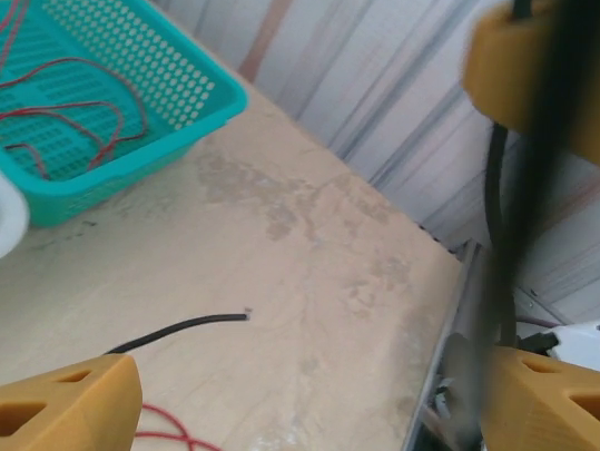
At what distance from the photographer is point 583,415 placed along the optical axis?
6.4 cm

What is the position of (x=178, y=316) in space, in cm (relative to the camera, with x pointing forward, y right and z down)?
(40.3, -11.2, 8.4)

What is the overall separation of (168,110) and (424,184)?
0.416 meters

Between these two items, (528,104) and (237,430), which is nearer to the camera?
(528,104)

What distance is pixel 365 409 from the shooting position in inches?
17.43

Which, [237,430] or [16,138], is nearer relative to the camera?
[237,430]

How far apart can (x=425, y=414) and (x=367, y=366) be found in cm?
7.9

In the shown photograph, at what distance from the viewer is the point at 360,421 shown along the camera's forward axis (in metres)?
0.431

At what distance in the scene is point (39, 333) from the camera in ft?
1.116

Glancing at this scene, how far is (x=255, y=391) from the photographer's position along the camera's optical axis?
1.305 ft

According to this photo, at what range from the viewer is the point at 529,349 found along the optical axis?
38.7cm

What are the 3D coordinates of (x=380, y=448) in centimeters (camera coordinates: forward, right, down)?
(42.5, 7.8, 21.5)

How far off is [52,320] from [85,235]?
87 millimetres

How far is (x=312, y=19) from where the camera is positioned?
0.654 meters

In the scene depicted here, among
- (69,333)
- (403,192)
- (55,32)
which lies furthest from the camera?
(403,192)

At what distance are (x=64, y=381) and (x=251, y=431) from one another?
33.0cm

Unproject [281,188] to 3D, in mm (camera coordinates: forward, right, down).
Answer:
(572, -25, -49)

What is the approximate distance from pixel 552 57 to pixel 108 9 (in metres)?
0.548

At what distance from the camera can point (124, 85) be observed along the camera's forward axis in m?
0.525

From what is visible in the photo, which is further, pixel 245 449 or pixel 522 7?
pixel 245 449

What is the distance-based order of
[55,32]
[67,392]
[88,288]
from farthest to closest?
[55,32]
[88,288]
[67,392]

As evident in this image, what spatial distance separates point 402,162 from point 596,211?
0.283 meters

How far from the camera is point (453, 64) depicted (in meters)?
0.597
